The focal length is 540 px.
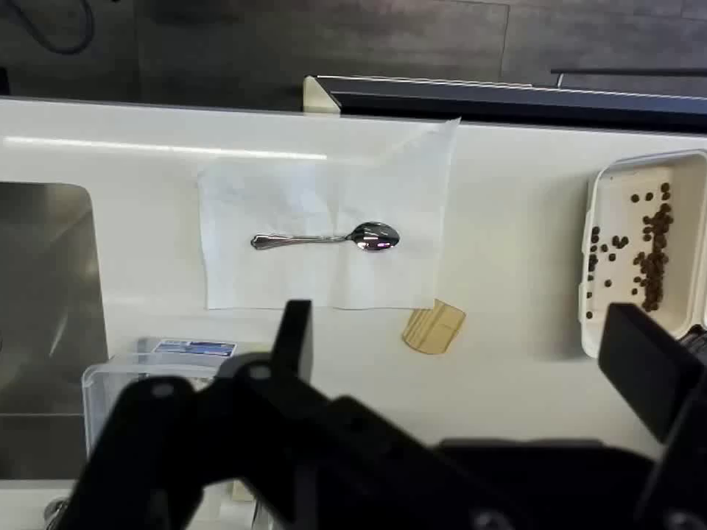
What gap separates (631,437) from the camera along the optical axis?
760 millimetres

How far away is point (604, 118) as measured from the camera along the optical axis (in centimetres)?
62.8

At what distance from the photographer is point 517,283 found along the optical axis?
66.8cm

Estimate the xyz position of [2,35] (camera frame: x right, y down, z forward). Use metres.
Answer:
(-0.840, -0.549, 1.297)

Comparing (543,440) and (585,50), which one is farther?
(585,50)

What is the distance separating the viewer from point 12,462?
0.713 metres

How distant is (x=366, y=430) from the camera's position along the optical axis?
0.297ft

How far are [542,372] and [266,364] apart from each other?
0.663 meters

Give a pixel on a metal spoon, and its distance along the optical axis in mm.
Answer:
(370, 235), 625 mm

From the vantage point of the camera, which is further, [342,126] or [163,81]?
[163,81]

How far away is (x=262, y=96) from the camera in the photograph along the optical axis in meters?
1.368

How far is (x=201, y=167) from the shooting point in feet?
1.932

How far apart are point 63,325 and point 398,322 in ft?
1.322

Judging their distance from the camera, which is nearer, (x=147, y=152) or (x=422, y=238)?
(x=147, y=152)

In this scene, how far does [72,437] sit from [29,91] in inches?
39.64

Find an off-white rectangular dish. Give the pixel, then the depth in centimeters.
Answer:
(684, 228), 63.5 centimeters

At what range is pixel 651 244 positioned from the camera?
65.5 centimetres

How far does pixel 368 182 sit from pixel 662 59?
1.180 m

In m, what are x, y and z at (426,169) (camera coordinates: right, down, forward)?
(0.081, -0.107, 0.607)
